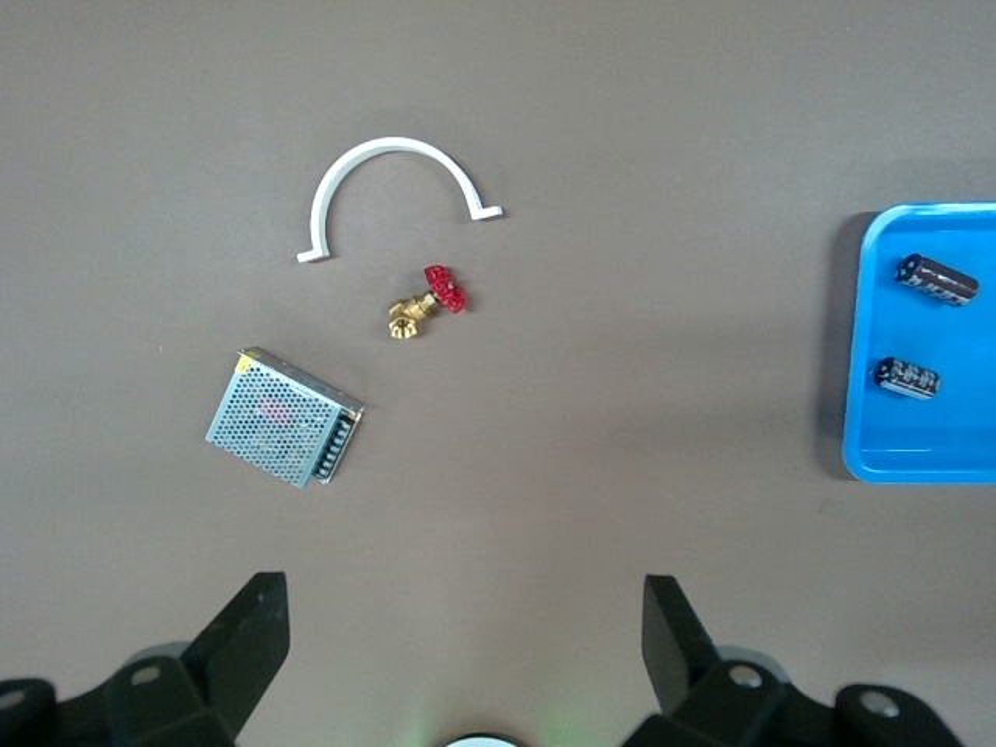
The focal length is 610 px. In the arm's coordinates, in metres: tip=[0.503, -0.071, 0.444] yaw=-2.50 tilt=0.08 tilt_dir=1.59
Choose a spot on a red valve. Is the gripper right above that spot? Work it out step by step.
Red valve: pixel (444, 287)
Spot straight below the gripper: (513, 374)
Gap right in the image ≈ -0.060 m
Gap up in the image ≈ 0.088 m
Image right, in the arm's axes = (cos(yaw), sin(yaw)) = (cos(-2.50), sin(-2.50)) = (-0.801, -0.598)
Image up, in the arm's axes = (-sin(yaw), cos(yaw)) = (0.598, -0.801)
Move = gap right * image right + gap up * image up = -0.060 * (-0.801, -0.598) + 0.088 * (0.598, -0.801) = (0.101, -0.035) m
New position = tip + move = (0.503, -0.071) + (0.101, -0.035) = (0.604, -0.106) m
Length of the move = sqrt(0.101^2 + (-0.035)^2) = 0.107 m
Lined up (within 0.02 m)? 0.107 >= 0.02, so no
